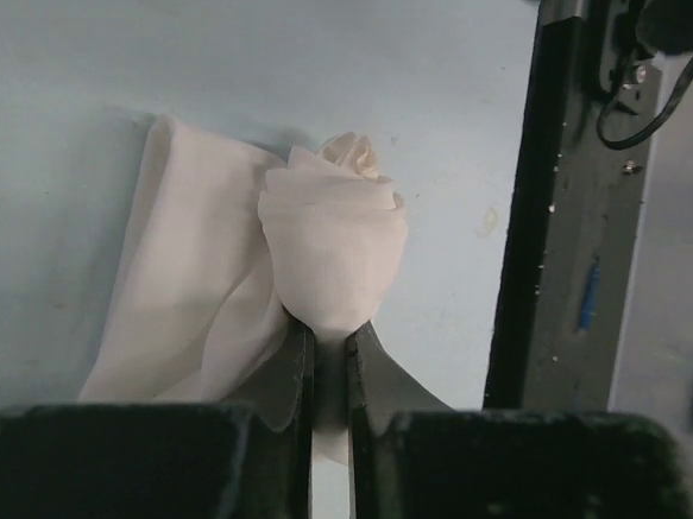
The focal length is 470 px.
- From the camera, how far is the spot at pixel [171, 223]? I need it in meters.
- 0.115 meters
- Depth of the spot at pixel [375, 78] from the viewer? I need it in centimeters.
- 16.2 centimeters
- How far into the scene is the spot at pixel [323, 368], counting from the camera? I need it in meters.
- 0.115 meters
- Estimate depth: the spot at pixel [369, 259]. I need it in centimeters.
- 12.3 centimeters
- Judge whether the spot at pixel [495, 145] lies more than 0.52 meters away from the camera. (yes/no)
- no
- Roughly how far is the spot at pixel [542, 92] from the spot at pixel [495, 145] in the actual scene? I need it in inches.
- 2.6 inches
